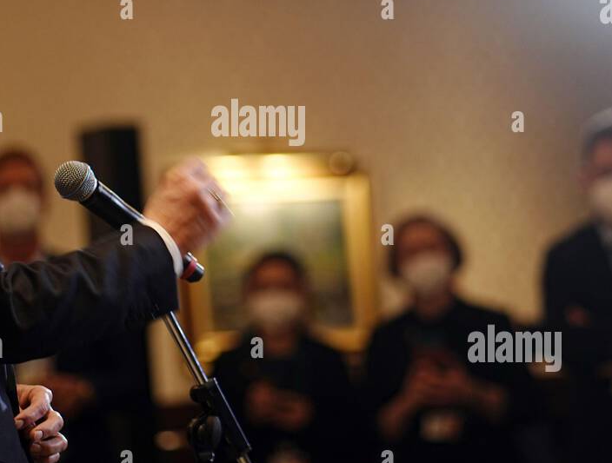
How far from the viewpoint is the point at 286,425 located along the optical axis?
132 inches

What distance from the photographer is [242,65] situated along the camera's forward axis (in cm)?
398

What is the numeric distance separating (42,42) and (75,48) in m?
0.11

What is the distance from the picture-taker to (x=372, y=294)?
4.01 metres

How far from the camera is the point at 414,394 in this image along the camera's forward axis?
3.39 metres

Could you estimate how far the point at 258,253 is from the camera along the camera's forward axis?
387 cm

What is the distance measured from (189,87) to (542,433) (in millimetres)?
1612

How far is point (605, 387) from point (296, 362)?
0.88m

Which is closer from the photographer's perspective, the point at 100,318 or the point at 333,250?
the point at 100,318

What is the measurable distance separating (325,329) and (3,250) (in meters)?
1.12

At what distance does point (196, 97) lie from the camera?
3907mm

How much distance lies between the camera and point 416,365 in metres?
3.45

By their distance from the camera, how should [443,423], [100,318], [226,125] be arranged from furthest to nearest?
[226,125], [443,423], [100,318]

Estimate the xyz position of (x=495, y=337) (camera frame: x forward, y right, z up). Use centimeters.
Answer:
(356, 56, -31)

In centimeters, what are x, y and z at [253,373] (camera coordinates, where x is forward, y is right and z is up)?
(344, -15, -41)

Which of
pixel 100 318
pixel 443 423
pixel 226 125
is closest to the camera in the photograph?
pixel 100 318

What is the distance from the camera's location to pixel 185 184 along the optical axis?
1419 mm

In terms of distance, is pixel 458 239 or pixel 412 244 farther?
pixel 458 239

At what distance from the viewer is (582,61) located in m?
4.56

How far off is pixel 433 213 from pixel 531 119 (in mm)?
581

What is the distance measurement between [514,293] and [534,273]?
0.11 meters

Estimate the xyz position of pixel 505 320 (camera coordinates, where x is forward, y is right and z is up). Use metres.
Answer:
(3.60, 0.59, -0.26)

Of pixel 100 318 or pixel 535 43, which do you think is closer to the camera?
pixel 100 318
